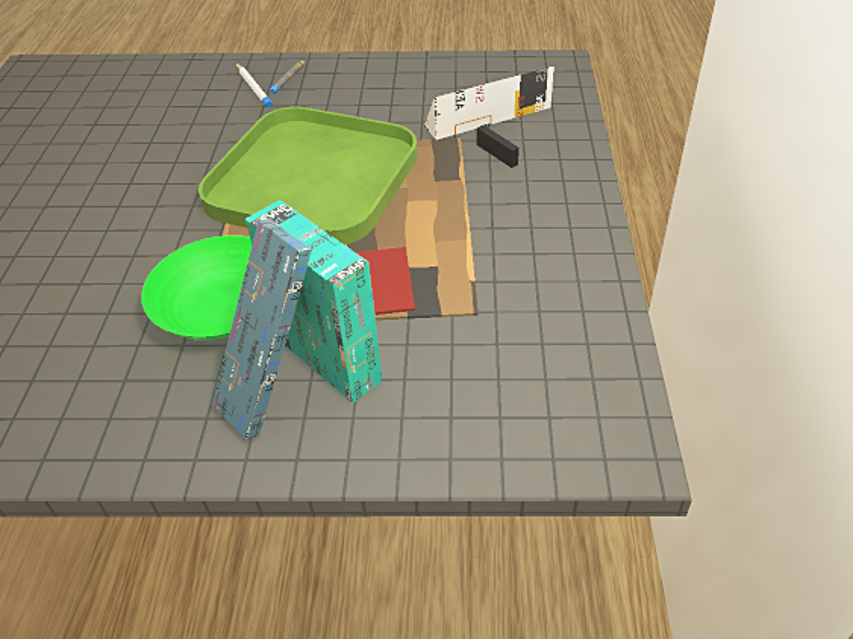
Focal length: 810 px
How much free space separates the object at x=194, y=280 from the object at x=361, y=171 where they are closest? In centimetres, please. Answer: 4.3 centimetres
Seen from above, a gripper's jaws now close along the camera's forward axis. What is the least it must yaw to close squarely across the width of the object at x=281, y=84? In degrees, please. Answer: 68 degrees
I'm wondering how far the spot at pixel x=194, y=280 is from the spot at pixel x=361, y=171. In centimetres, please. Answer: 23.2 centimetres
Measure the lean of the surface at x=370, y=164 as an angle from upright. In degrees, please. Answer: 90 degrees
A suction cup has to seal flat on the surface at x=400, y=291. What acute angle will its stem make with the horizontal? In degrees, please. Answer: 90 degrees
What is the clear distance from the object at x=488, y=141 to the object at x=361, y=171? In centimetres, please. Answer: 7.3 centimetres
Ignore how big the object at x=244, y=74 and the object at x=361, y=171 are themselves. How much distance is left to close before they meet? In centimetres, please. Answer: 4.7 centimetres
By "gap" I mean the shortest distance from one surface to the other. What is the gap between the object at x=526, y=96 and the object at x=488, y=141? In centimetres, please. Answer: 2.5 centimetres
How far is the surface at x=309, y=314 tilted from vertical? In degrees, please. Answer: 0 degrees
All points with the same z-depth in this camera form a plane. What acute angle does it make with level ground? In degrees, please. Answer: 44 degrees
